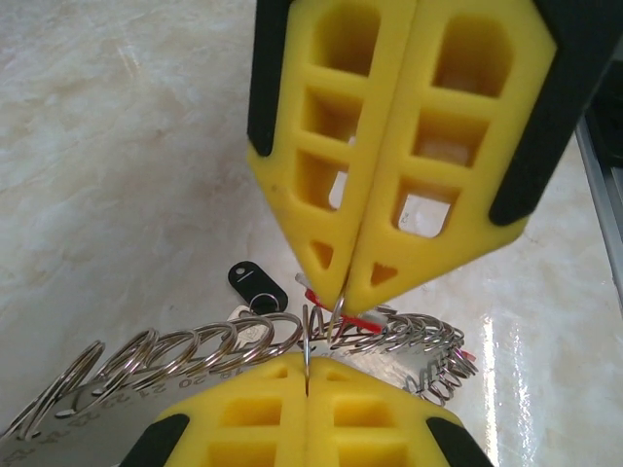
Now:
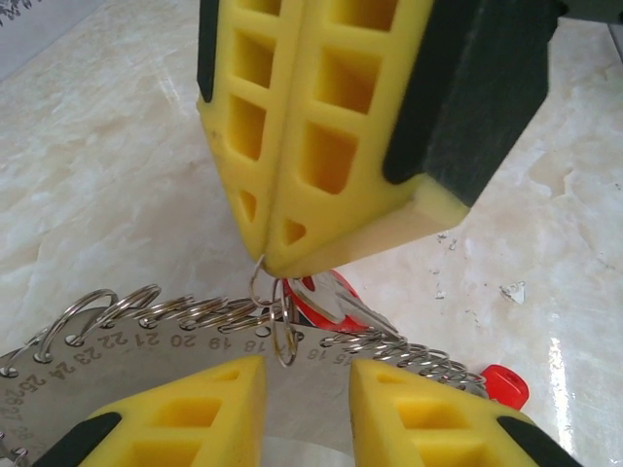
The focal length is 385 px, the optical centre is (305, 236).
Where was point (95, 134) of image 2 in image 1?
[55, 95]
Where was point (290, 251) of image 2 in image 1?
moved
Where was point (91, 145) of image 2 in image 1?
[51, 105]
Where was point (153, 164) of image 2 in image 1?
[119, 129]
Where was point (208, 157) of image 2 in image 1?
[176, 125]
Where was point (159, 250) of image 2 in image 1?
[126, 212]
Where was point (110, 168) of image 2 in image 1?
[73, 130]
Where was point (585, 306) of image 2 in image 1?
[512, 273]
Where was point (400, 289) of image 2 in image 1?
hidden
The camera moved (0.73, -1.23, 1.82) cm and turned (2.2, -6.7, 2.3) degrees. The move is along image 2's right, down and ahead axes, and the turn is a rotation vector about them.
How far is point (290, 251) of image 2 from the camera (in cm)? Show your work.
In image 1: it moved, so can't triangulate
Estimated depth ≈ 7.0 cm
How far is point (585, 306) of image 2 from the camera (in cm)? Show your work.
In image 1: (512, 273)
Lens distortion: small
Corrected for the turn = (512, 273) rotated by (-2.2, 6.7, -2.3) degrees = (577, 281)
Parallax in y = 281 − 306 = -25 px
Pixels from centre = 281 − 236 = 45 px
Depth = (focal length × move down − pixels from centre × move ahead) / parallax = (385 × (-1.23) − 45 × 1.82) / (-25) = (-473.55 − 81.9) / (-25) = -555.45 / (-25) = 22.2 cm
